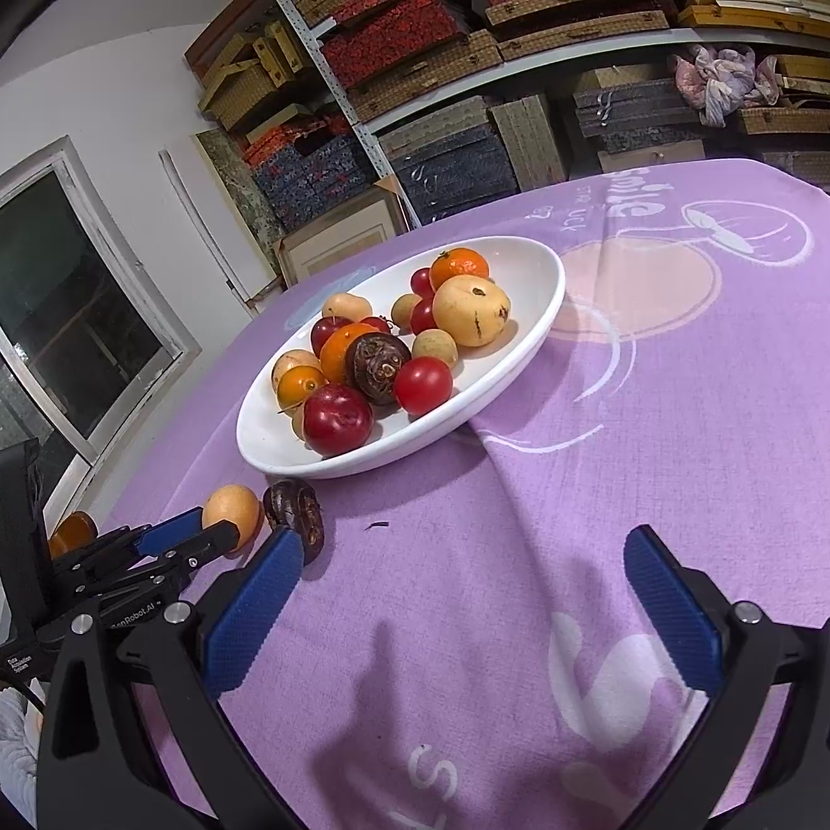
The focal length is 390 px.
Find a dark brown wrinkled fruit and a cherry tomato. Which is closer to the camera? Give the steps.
Dark brown wrinkled fruit: pixel (288, 502), depth ~ 17.4 cm
Cherry tomato: pixel (423, 384), depth ~ 20.0 cm
Comparison: 17.4 < 20.0
Closer to the camera: dark brown wrinkled fruit
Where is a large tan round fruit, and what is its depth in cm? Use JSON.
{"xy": [469, 306], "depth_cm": 21.9}
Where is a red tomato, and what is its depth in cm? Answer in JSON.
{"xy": [420, 281], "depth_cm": 32.6}
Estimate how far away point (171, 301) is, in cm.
113.2
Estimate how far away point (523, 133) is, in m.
1.008
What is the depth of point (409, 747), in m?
0.103
